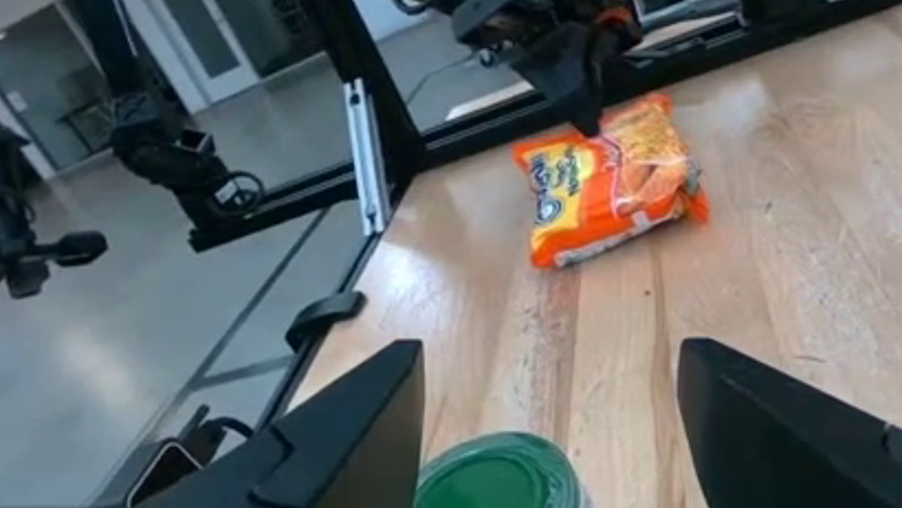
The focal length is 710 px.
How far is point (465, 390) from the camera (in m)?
0.368
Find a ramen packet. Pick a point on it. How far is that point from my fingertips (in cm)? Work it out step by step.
Where the fingertips would meet: pixel (550, 364), depth ~ 10.9 cm
Ramen packet: pixel (617, 177), depth ~ 42.6 cm
Ahead = object depth - fingertip depth = 42.6 - 10.9 = 31.7 cm
Right of the fingertips ~ 7.1 cm
Down from the fingertips ~ -5.8 cm
Straight-line distance = sqrt(ahead**2 + right**2 + down**2) = sqrt(31.7**2 + 7.1**2 + (-5.8)**2) = 33.0 cm
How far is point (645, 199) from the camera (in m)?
0.405
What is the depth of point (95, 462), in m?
2.280
